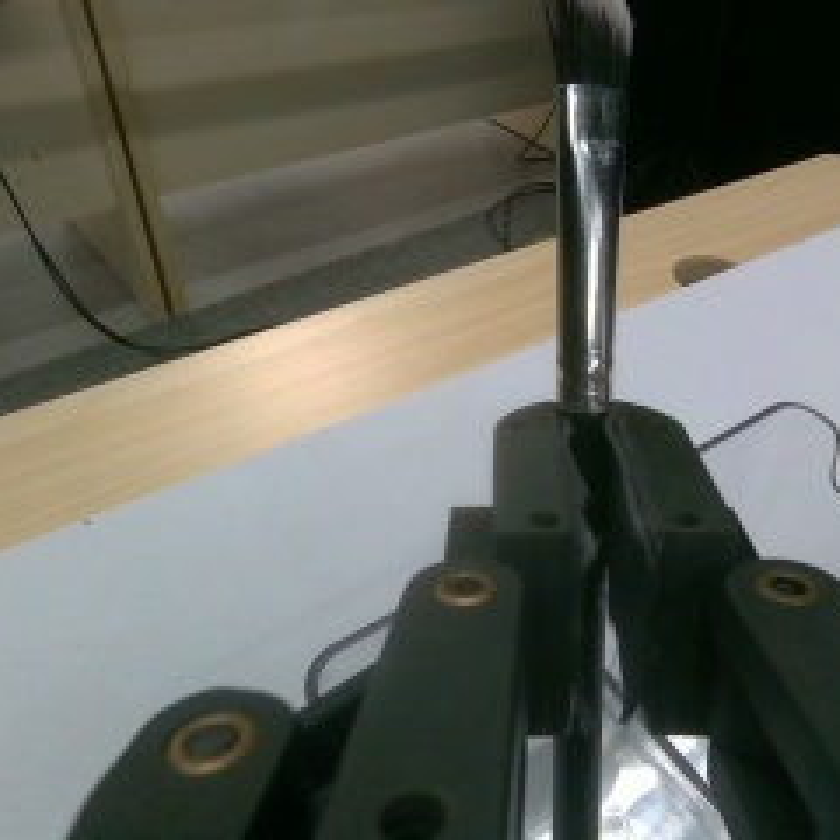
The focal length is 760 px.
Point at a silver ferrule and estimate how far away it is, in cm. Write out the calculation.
Location: (589, 131)
Edge pixels: (578, 411), (594, 90)
Size in the image = sqrt((594 - 578)^2 + (411 - 90)^2) = 321 px
Actual size: about 3.8 cm
Depth = focal length * actual size / size in the image = 760 * 3.8 / 321 = 9.0 cm
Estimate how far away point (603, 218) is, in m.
0.086
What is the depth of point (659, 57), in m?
1.299
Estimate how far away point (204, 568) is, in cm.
24.9
